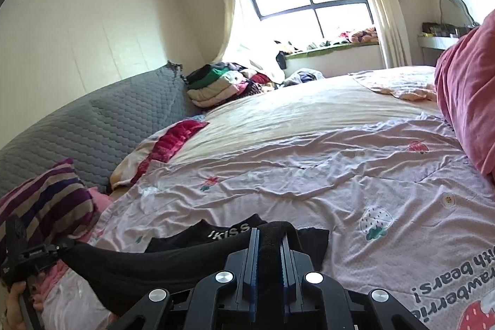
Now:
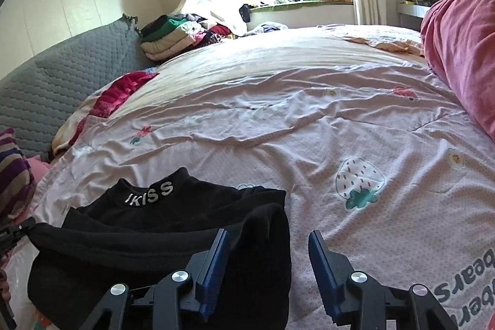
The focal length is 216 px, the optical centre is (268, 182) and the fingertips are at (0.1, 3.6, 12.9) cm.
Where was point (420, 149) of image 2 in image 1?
[422, 195]
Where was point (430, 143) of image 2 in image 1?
[430, 189]
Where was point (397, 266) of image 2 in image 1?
[396, 272]
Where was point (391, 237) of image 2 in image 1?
[393, 256]
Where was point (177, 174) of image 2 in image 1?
[252, 219]
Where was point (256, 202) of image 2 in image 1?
[310, 236]
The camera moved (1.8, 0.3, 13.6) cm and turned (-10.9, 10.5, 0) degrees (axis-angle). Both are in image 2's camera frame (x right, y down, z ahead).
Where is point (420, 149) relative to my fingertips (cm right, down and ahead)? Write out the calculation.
In image 1: (422, 195)
Lens distortion: too large to triangulate
Depth by eye ≈ 23.0 cm
Right of the camera ≈ 20.1 cm
Down from the camera ≈ -4.4 cm
From the fingertips = (right, down, depth) − fingertips = (20.1, -4.4, 23.0) − (0.1, 3.6, 12.9) = (20.0, -8.0, 10.1) cm
If I closed now, would that point be between the fingertips? no
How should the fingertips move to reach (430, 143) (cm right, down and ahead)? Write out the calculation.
In image 1: (430, 189)
Lens distortion: too large to triangulate
Depth by eye ≈ 23.6 cm
Right of the camera ≈ 22.8 cm
Down from the camera ≈ -5.5 cm
From the fingertips = (right, down, depth) − fingertips = (22.8, -5.5, 23.6) − (0.1, 3.6, 12.9) = (22.7, -9.1, 10.7) cm
If I closed now, would that point be between the fingertips? no
